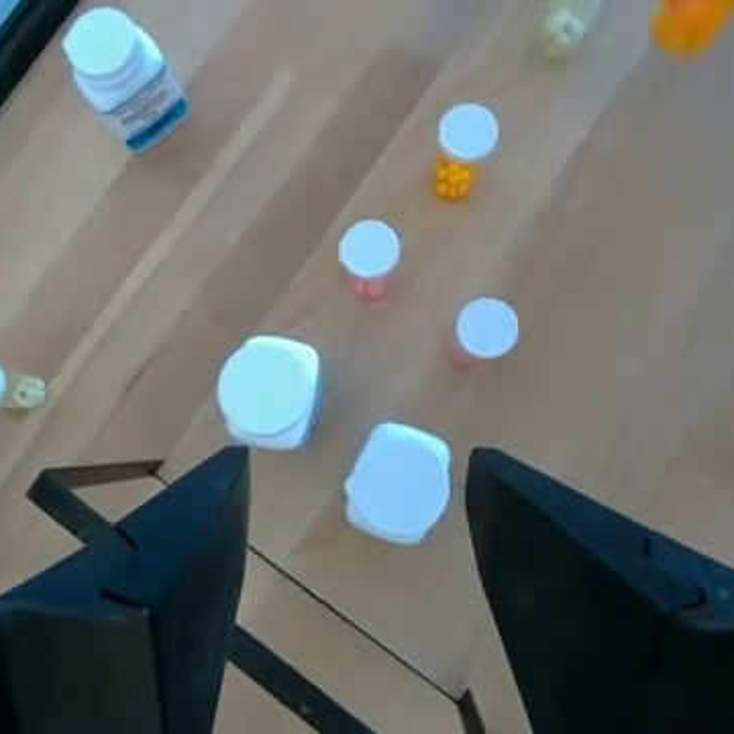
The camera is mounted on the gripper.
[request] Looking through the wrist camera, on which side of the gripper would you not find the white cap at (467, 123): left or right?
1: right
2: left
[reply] 2
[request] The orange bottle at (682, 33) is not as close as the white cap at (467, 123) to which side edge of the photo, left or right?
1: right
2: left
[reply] 2
